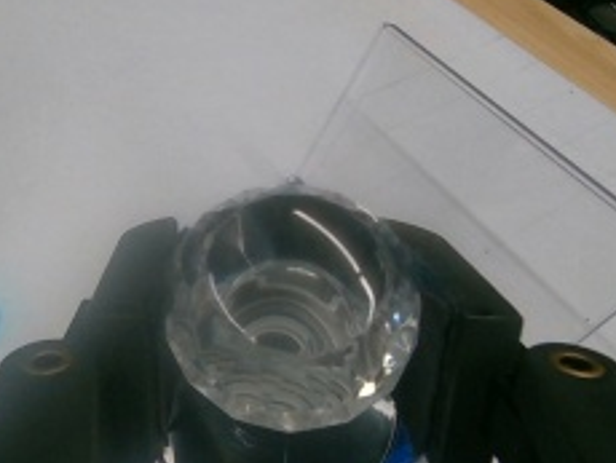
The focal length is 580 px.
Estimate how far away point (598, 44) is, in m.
0.430
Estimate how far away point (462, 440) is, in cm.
7.9
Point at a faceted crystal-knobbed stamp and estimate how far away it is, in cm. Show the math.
Pixel: (320, 370)
Edge pixels: (170, 337), (410, 281)
Size in pixels = √((410 − 170)² + (337 − 281)²) = 246 px
Actual size ≈ 3.6 cm
Depth = focal length × actual size / size in pixels = 580 × 3.6 / 246 = 8.5 cm
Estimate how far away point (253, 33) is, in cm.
38.0
